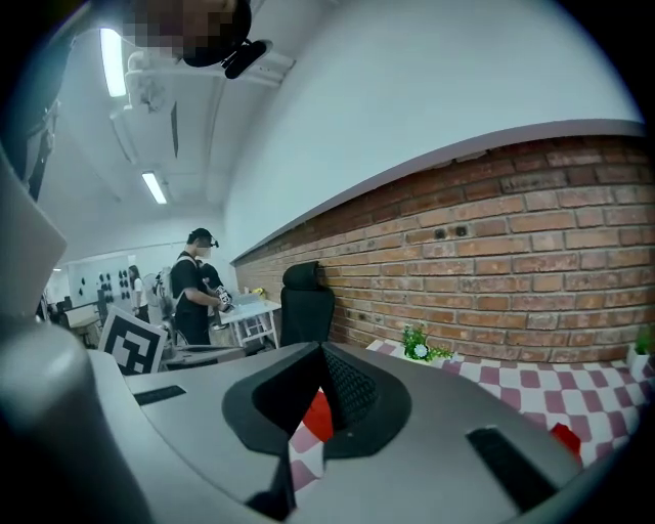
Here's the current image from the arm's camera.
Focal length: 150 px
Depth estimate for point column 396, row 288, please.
I'd say 60.5 centimetres.
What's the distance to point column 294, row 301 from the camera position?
Roughly 101.6 centimetres.
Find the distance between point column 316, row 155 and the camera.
Estimated at 65.0 centimetres.
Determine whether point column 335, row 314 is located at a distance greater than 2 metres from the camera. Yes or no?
No
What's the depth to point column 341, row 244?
Looks like 81.3 centimetres.
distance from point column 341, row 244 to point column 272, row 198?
My estimate is 67.6 centimetres.
